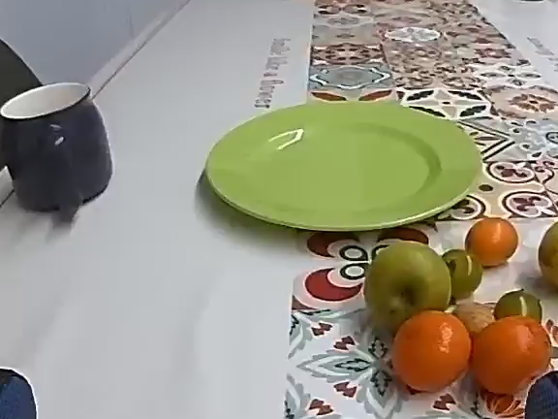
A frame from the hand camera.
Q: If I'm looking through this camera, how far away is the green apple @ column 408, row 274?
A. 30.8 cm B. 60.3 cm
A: A. 30.8 cm
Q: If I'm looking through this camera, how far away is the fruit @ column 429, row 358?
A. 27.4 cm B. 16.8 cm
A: A. 27.4 cm
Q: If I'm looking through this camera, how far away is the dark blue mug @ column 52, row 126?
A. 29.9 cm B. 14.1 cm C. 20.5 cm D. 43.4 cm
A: D. 43.4 cm
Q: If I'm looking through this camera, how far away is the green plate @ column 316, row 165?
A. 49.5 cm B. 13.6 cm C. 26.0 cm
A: A. 49.5 cm
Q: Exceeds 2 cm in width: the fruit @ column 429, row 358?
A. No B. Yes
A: B. Yes
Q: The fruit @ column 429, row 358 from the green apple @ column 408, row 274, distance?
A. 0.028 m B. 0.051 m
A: B. 0.051 m
